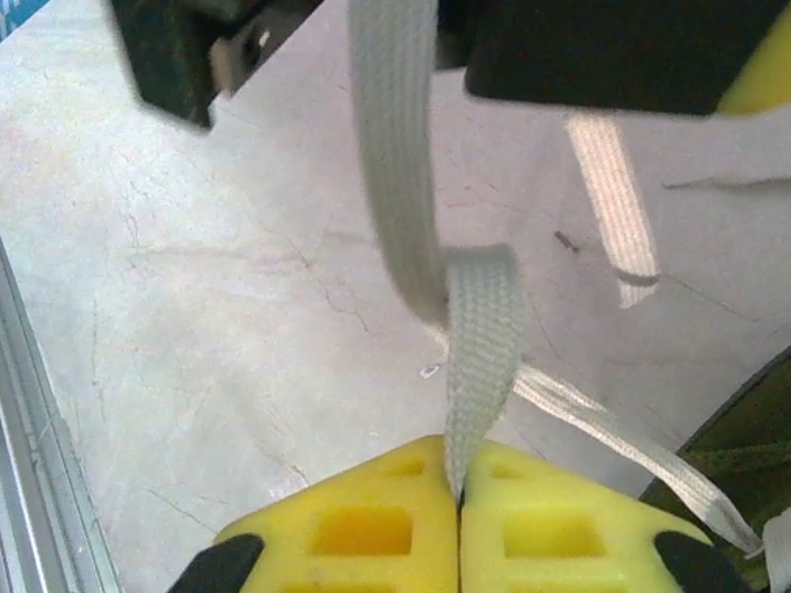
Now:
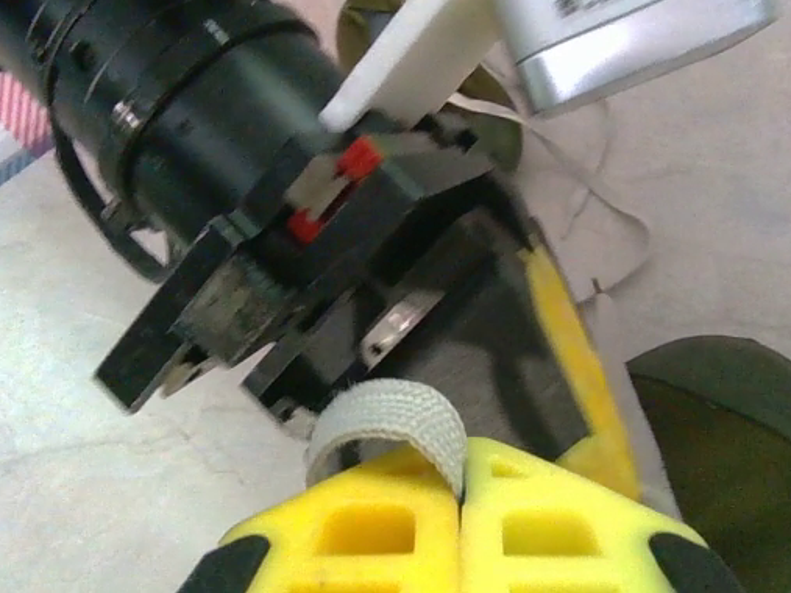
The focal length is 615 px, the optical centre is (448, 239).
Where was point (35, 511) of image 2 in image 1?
[158, 312]
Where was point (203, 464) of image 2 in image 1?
[324, 298]
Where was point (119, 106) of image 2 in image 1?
out of view
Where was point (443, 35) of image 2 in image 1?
out of view
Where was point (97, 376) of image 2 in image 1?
moved
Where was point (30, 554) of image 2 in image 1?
[155, 355]
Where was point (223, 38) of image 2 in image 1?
out of view
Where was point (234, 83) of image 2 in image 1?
out of view
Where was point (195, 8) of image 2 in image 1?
moved
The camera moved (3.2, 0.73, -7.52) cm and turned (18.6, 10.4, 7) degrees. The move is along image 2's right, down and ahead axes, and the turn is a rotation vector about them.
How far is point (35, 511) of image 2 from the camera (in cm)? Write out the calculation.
Match in image 1: (158, 312)
Lens distortion: small
Without the rotation = (158, 312) rotated by (-18.6, -10.4, -7) degrees = (-12, 608)
Disparity in y = 608 - 511 = 97 px
Pixels from centre = 608 - 239 = 369 px
Depth = (focal length * move down - pixels from centre * move ahead) / disparity = (615 * 0.73 - 369 * (-7.52)) / 97 = (448.95 - (-2774.88)) / 97 = 3223.83 / 97 = 33.2 cm
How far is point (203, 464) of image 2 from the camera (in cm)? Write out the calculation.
Match in image 1: (324, 298)
Lens distortion: small
Without the rotation = (324, 298) rotated by (-18.6, -10.4, -7) degrees = (206, 550)
Disparity in y = 550 - 464 = 86 px
Pixels from centre = 550 - 239 = 311 px
Depth = (focal length * move down - pixels from centre * move ahead) / disparity = (615 * 0.73 - 311 * (-7.52)) / 86 = (448.95 - (-2338.72)) / 86 = 2787.67 / 86 = 32.4 cm
